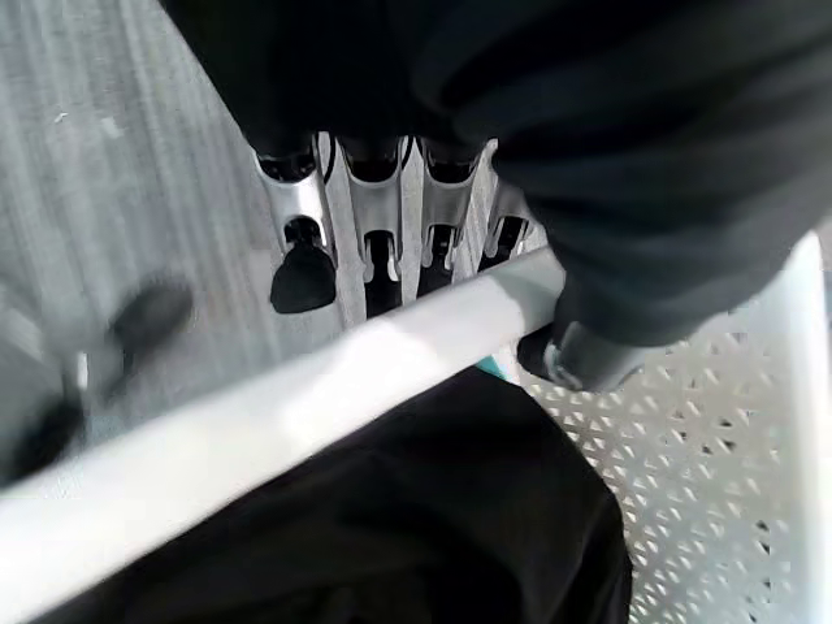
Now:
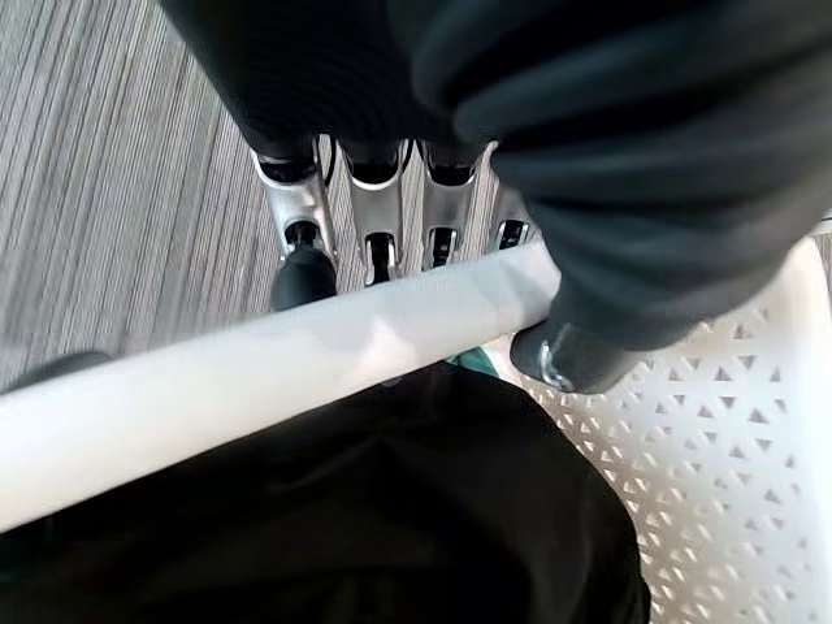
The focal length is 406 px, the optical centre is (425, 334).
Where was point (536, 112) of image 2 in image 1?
on the gripper
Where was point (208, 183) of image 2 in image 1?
hidden
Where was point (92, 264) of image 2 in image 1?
hidden
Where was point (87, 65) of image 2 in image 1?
out of view
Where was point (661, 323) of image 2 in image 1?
on the gripper
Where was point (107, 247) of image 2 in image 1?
hidden
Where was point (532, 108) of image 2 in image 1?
on the gripper
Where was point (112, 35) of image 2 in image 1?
out of view
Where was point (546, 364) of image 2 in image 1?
on the gripper
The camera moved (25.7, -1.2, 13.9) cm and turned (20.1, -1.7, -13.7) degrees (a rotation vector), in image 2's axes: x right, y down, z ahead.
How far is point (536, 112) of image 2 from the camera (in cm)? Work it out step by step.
In image 1: it moves with the camera, so can't triangulate
Estimated depth ≈ 5.0 cm
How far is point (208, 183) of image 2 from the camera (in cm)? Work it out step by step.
In image 1: hidden, so can't triangulate
Estimated depth ≈ 59.8 cm
